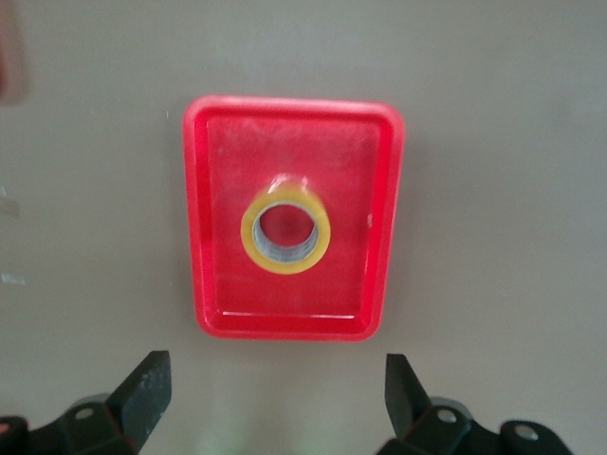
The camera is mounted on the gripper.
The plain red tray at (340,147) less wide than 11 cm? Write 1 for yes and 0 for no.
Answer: 0
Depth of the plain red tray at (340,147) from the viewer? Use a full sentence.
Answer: The z-distance from the camera to the plain red tray at (340,147) is 47.1 cm.
